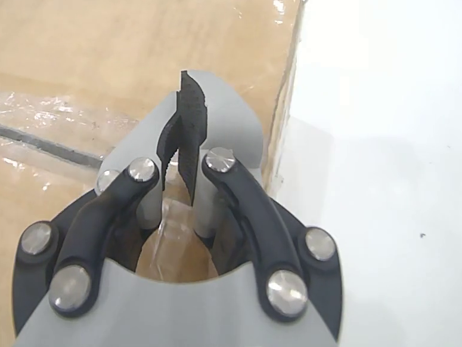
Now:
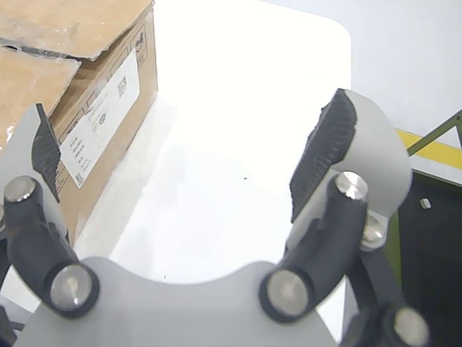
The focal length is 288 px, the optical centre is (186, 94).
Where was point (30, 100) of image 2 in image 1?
hidden
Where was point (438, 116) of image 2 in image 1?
out of view
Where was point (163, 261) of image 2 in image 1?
out of view
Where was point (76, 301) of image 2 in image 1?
on the gripper
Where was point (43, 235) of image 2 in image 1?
on the gripper
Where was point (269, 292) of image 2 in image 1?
on the gripper
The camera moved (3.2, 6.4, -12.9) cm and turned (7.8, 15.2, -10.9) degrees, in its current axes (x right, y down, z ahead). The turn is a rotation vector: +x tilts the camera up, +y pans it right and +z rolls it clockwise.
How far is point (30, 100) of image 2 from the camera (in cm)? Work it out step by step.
Same point in image 1: hidden, so can't triangulate
Depth: about 21.2 cm
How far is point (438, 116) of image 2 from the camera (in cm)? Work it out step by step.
Same point in image 1: out of view, so can't triangulate
Depth: about 120.7 cm
